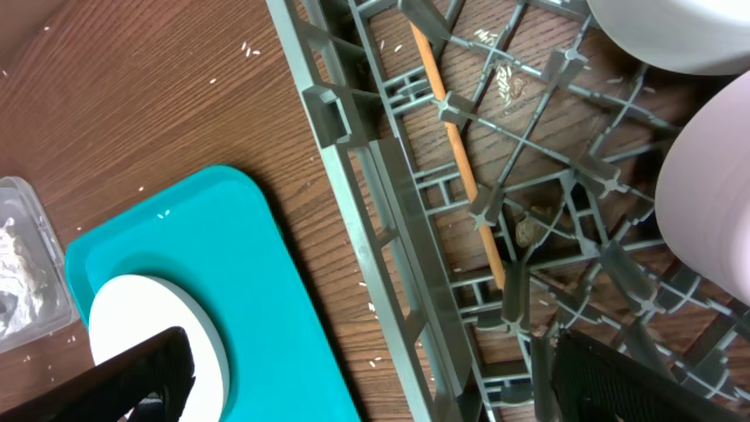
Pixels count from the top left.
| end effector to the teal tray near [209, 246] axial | 24 cm. |
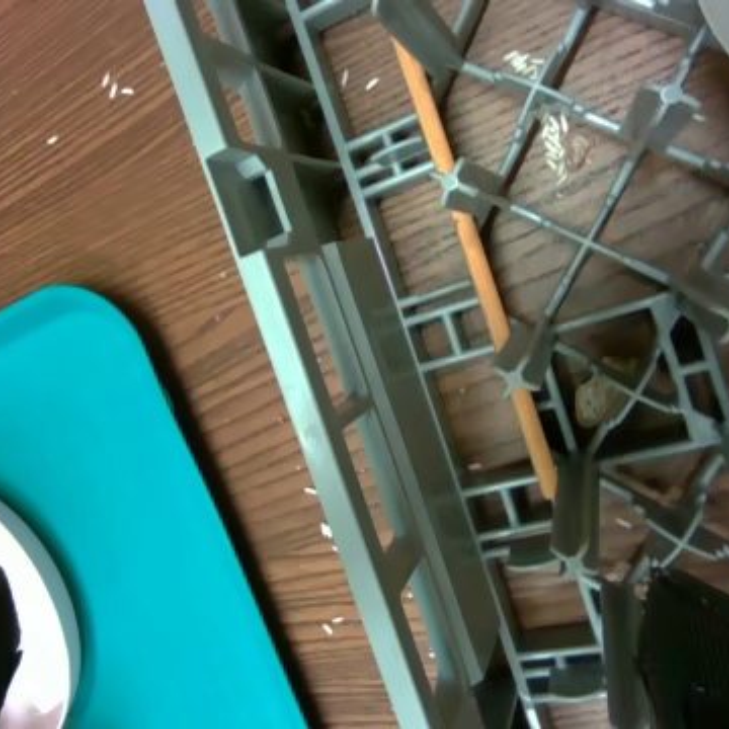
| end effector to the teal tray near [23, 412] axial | 24 cm. |
